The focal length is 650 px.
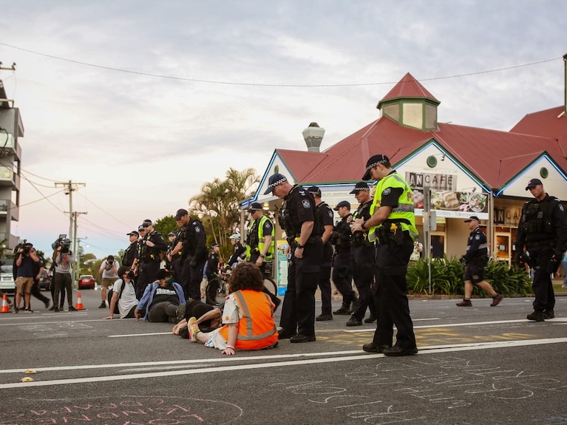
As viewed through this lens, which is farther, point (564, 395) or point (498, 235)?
point (498, 235)

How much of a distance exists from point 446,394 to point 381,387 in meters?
0.49

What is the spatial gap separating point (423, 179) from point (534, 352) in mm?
24638

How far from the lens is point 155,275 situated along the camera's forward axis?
13248 millimetres

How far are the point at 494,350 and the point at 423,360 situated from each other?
1074mm

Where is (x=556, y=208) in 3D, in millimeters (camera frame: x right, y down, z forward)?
(4080, -55, 9750)

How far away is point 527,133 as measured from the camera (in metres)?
42.7

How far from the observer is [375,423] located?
3926 millimetres

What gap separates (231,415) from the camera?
4.11 metres

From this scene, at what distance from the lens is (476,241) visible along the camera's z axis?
47.0 ft

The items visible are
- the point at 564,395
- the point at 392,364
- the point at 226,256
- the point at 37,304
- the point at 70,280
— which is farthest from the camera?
the point at 226,256

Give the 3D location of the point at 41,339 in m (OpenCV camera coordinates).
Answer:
(-3.28, 1.73, 8.75)

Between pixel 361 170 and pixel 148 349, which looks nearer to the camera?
pixel 148 349

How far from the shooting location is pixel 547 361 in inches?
240

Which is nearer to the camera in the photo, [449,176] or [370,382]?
[370,382]

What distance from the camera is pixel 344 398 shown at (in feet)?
15.1

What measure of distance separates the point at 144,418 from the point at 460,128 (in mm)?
36286

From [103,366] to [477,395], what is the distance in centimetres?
339

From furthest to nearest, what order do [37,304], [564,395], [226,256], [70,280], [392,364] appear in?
1. [226,256]
2. [37,304]
3. [70,280]
4. [392,364]
5. [564,395]

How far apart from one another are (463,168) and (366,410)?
28.7 metres

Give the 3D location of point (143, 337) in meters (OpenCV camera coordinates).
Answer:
(-1.88, 1.67, 8.66)

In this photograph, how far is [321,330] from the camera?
30.5 ft

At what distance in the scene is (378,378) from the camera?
17.4 ft
